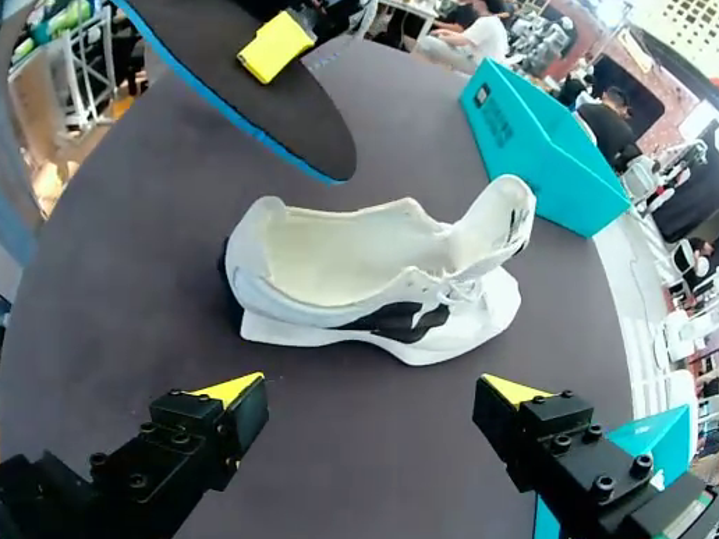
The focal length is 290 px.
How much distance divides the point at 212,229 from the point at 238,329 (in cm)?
11.1

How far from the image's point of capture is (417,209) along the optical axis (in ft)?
0.67

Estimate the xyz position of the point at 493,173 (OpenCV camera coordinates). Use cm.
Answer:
(23.3, -16.9, 45.6)

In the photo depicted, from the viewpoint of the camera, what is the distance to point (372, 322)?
21.0 centimetres

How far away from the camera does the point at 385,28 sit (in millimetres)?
1908

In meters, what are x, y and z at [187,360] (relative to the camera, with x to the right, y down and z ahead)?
(-0.148, 0.076, 0.212)

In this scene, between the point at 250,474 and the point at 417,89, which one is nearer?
the point at 250,474

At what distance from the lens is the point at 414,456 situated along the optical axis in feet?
0.74

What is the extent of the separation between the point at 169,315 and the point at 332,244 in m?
0.16

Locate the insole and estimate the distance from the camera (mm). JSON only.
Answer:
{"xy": [227, 57], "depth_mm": 94}

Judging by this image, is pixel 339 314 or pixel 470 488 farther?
pixel 470 488

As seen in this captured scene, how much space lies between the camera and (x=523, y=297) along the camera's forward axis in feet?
1.17

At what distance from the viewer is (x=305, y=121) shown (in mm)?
132

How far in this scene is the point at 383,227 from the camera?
0.722 ft

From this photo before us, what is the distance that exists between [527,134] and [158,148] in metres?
0.54

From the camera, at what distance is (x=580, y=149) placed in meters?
0.53

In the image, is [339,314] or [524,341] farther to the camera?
[524,341]

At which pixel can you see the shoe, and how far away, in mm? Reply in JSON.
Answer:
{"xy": [367, 272], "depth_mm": 244}

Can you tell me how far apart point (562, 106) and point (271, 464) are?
93.9 centimetres
